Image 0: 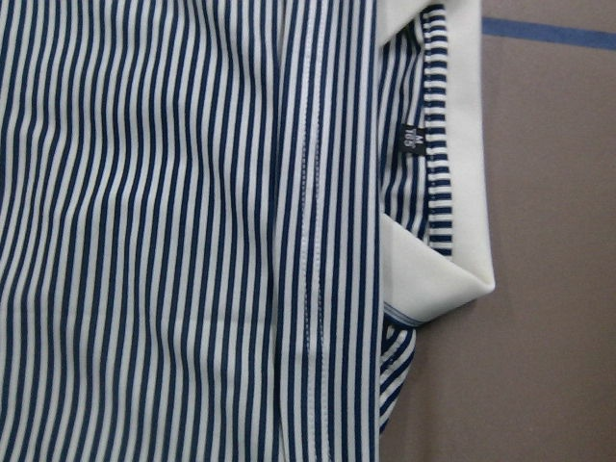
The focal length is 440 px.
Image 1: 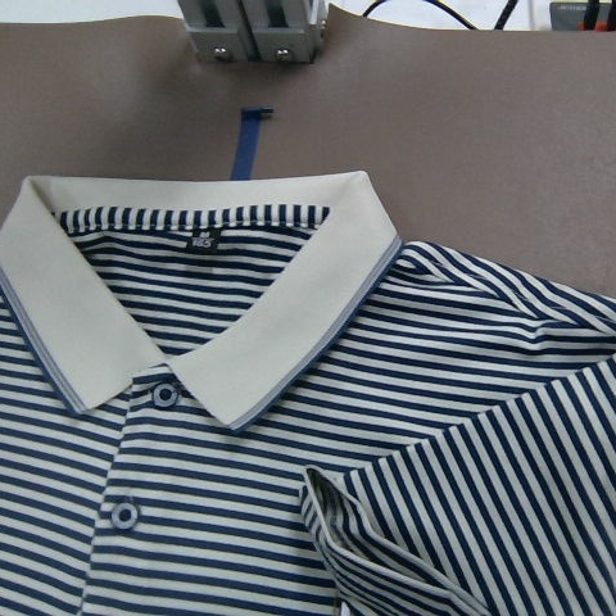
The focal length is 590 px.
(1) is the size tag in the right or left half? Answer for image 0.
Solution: Right.
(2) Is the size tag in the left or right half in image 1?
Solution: Left.
